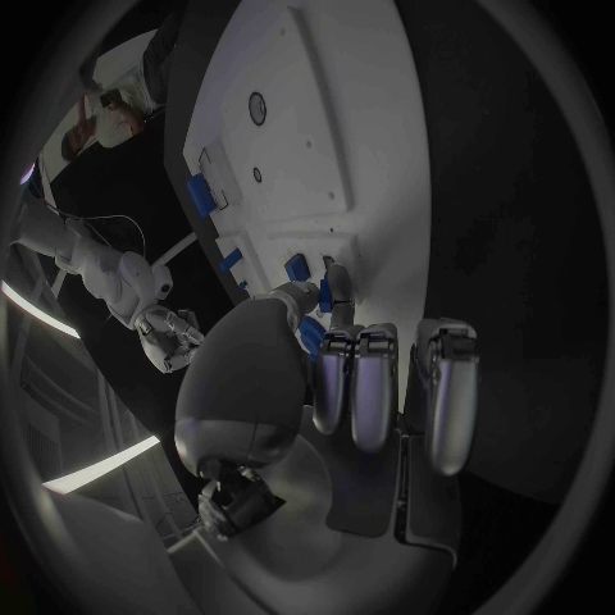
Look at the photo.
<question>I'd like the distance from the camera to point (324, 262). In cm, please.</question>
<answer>15.2 cm.</answer>
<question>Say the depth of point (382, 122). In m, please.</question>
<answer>0.067 m.</answer>
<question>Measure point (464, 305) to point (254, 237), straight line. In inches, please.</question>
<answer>9.9 in.</answer>
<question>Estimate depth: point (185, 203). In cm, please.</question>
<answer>46.3 cm.</answer>
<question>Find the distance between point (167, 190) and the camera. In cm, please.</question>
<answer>104.5 cm.</answer>
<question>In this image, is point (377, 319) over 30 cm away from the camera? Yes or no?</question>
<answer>No.</answer>
